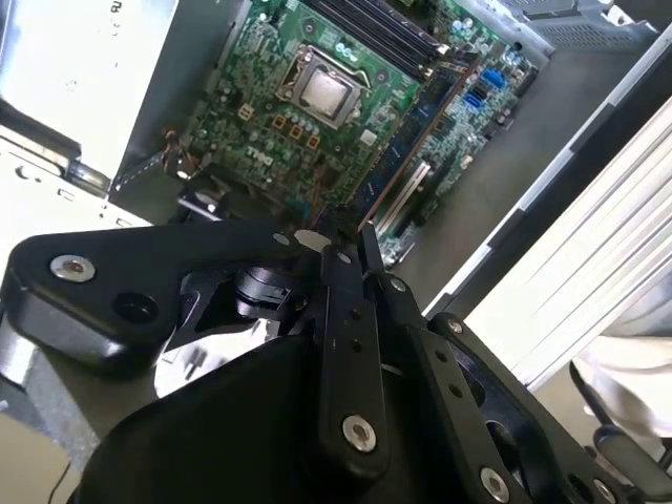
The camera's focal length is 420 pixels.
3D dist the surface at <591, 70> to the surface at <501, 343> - 34.6 centimeters.
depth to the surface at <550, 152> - 27.8 centimeters.
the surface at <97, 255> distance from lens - 7.4 centimeters.
